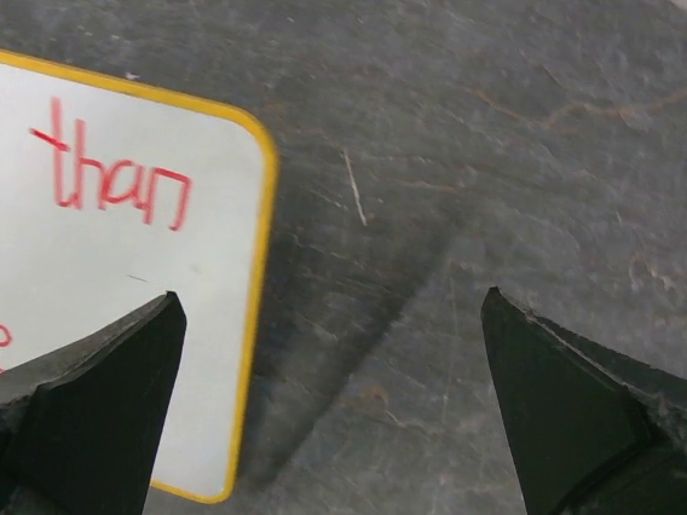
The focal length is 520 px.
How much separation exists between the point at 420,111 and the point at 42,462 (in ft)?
1.377

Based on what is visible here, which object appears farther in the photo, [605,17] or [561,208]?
[605,17]

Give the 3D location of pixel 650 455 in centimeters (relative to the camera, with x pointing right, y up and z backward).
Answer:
(4.1, -2.6, -7.0)

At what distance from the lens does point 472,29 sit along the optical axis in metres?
0.465

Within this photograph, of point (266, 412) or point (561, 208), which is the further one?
point (561, 208)

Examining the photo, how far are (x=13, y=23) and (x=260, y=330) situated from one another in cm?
38.3

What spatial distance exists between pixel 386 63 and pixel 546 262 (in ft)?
0.723

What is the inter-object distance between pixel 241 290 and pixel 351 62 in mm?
274

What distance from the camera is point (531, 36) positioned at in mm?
461

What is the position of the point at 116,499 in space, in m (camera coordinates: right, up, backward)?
(-0.044, -0.047, -0.102)

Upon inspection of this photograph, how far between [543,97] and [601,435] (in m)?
0.424

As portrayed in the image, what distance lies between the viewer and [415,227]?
42.9 centimetres

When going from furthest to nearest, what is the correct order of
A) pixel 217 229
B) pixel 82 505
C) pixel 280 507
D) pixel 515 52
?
pixel 515 52, pixel 280 507, pixel 217 229, pixel 82 505

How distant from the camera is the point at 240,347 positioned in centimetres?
29.5

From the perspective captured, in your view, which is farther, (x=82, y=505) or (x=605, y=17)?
(x=605, y=17)

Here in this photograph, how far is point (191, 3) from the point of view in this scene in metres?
0.483

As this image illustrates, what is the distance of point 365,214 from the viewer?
1.421 ft

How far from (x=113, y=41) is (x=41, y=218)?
26.9cm

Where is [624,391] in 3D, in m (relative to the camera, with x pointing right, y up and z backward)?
(0.043, -0.020, -0.079)

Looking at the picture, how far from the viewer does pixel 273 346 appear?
412mm

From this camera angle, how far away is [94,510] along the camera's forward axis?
3.67 inches

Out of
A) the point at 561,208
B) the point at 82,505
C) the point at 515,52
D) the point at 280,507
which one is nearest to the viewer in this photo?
the point at 82,505

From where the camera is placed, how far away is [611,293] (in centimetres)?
41.3
